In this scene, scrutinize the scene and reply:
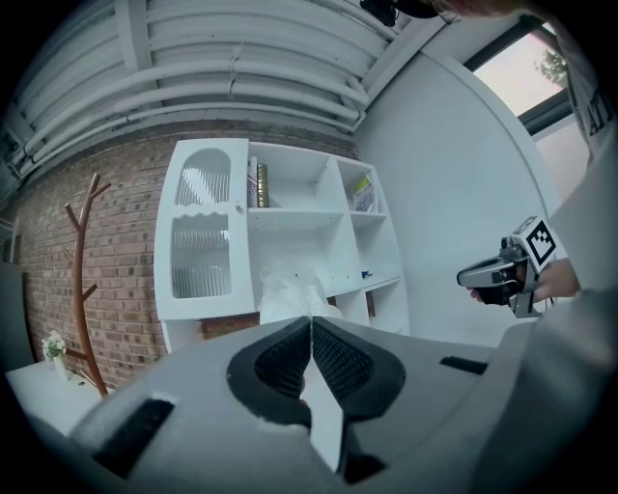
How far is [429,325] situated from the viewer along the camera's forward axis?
761mm

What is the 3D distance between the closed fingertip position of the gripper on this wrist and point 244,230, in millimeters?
387

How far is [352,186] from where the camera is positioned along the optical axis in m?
0.910

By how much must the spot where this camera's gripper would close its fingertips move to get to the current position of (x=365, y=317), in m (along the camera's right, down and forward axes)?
(0.223, 0.240, 0.430)

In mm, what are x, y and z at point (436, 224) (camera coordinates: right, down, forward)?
(811, -140, 746)

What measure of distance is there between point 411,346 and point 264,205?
554 millimetres

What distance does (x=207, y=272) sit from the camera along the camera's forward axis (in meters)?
0.367

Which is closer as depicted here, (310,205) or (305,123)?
(310,205)

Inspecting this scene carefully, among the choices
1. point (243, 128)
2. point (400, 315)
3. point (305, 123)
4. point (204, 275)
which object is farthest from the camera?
point (305, 123)

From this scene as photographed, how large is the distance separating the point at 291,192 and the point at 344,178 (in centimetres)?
33.8

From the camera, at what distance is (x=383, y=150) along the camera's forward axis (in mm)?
1032

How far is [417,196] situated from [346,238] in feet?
2.341

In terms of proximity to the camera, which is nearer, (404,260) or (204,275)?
(204,275)

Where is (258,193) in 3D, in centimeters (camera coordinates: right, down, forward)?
(-19.2, -20.1, 51.7)

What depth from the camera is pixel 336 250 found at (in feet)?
2.240

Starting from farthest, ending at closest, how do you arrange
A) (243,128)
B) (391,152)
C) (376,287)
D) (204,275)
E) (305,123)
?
(305,123)
(391,152)
(243,128)
(376,287)
(204,275)

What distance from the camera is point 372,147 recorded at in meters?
1.135

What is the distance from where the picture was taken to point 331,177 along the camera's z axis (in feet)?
2.200

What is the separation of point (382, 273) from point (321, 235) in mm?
390

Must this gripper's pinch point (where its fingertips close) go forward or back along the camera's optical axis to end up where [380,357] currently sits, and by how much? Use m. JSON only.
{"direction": "back", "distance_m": 0.062}

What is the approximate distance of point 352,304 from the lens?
613mm

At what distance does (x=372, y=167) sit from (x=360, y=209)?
0.270 meters

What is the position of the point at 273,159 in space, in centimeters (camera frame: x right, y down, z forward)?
(-16.7, -41.1, 61.9)

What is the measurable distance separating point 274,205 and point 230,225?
14.71 inches

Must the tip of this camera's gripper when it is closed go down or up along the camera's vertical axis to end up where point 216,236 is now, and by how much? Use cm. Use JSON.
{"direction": "up", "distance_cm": 8.2}

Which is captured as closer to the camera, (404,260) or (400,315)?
(400,315)

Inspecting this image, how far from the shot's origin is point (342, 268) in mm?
649
